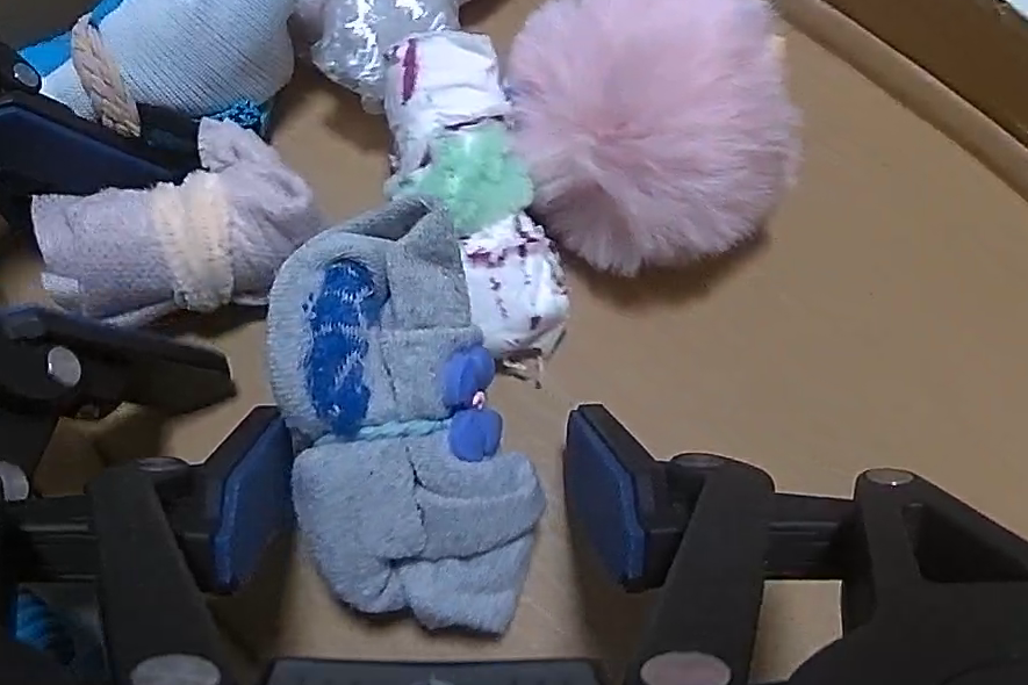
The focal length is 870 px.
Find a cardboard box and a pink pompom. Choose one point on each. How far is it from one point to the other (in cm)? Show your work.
Cardboard box: pixel (1006, 291), depth ≈ 18.3 cm
Pink pompom: pixel (652, 108), depth ≈ 16.5 cm
Offset in the image plane ≈ 11.0 cm
Depth offset = 18.3 − 16.5 = 1.8 cm
Straight-line distance = √(offset in the image plane² + depth offset²) = √(11.0² + 1.8²) = 11.1 cm
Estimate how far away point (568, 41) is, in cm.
17.8
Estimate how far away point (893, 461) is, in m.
0.166
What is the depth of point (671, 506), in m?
0.103
